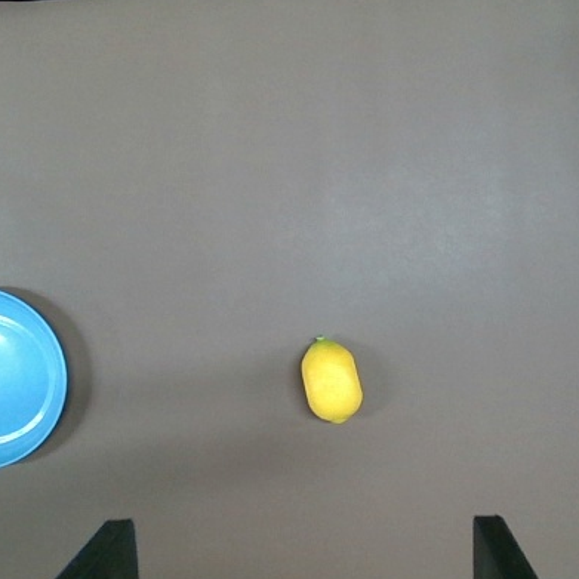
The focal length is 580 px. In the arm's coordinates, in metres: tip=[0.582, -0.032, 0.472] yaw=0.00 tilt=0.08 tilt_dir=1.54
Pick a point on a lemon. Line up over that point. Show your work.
Lemon: at (329, 369)
Going straight down, the gripper lands at: (328, 361)
Error right in the picture ≈ 0.001 m
Error up in the picture ≈ -0.007 m
Picture right, in the arm's axes = (cos(yaw), sin(yaw)) = (cos(0.00), sin(0.00)) = (1.000, 0.000)
Picture up, in the arm's axes = (-sin(yaw), cos(yaw)) = (0.000, 1.000)
Move = error right × picture right + error up × picture up = 0.001 × (1.000, 0.000) + (-0.007) × (0.000, 1.000) = (0.001, -0.007) m
New position = tip + move = (0.582, -0.032) + (0.001, -0.007) = (0.583, -0.039) m
Length of the move = √(0.001² + (-0.007)²) = 0.007 m
Lined up before the move (within 0.02 m)? 0.007 < 0.02, so yes
